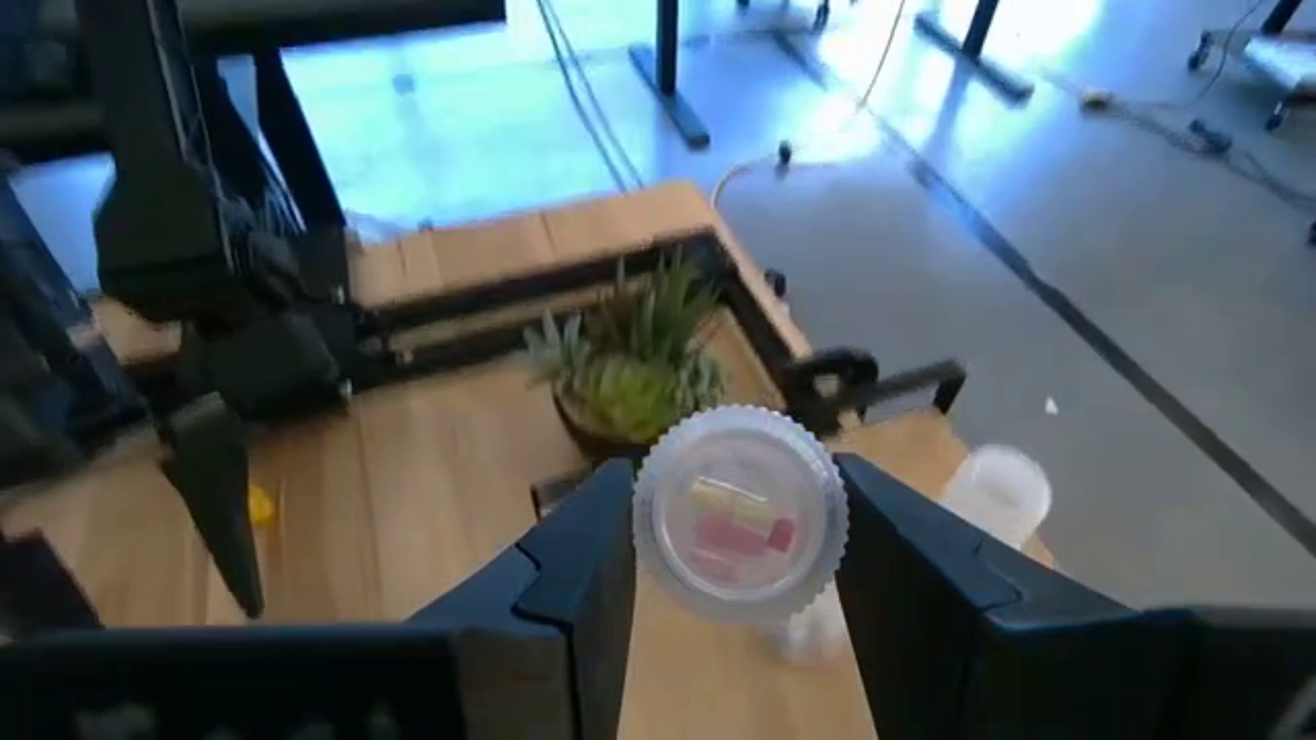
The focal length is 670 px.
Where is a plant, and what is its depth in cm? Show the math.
Location: (628, 368)
Opposite edges: (562, 404), (716, 301)
Size in pixels = sqrt((716 - 562)^2 + (404 - 301)^2) = 185 px
True size ≈ 12.5 cm
Depth = focal length * true size / size in pixels = 670 * 12.5 / 185 = 45.3 cm
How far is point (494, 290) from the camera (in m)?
0.560
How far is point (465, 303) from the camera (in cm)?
55.0
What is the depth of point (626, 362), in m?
0.430
